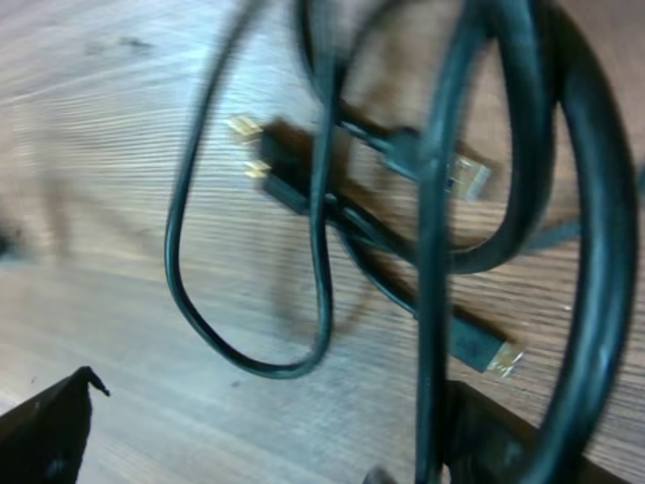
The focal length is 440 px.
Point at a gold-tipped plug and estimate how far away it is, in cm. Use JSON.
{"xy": [511, 350], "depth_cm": 14.3}
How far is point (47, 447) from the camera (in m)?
0.08
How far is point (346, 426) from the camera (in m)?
0.19
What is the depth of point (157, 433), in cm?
26.4
